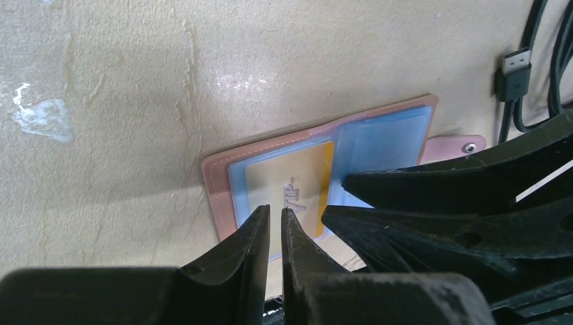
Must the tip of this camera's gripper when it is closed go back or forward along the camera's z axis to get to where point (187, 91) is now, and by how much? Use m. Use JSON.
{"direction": "back", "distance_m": 0.027}

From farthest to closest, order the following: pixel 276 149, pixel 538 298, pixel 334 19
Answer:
pixel 276 149 > pixel 334 19 > pixel 538 298

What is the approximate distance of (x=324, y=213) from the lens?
17.0 centimetres

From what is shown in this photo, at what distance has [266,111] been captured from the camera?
0.144 m

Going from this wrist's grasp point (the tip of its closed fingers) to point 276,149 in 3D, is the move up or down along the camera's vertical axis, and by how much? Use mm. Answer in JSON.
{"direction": "up", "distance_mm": 33}

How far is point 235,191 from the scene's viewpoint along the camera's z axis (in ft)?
0.533

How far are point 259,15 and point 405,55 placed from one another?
9.1 cm

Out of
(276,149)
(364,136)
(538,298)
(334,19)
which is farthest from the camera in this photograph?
(364,136)

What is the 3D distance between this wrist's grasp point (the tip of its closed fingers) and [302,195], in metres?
0.038

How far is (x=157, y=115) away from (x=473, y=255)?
140mm

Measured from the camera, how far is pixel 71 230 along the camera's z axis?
0.133 metres

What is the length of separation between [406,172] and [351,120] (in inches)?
1.71

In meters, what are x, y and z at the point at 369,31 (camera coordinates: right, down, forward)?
(0.040, -0.067, 0.145)

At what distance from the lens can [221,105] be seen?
132 mm

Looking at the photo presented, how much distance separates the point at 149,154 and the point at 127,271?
0.108 m

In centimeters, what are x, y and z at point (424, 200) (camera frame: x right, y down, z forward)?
(7.8, 2.1, 16.9)

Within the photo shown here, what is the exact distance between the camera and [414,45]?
0.163 metres

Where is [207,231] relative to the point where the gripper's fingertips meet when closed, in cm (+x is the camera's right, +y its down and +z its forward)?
(-4.2, 1.5, 2.5)

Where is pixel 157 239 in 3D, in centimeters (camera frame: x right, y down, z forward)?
(-7.4, 4.1, 16.0)

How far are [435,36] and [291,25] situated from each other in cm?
9.4

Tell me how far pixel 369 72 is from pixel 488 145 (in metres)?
0.192

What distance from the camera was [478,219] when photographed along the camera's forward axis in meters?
0.120

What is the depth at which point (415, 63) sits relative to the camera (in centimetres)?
17.2

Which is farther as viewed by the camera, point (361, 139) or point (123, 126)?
point (361, 139)

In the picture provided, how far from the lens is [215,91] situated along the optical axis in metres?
0.127

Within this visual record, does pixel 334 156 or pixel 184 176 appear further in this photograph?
pixel 334 156

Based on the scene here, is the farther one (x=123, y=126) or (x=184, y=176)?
(x=184, y=176)
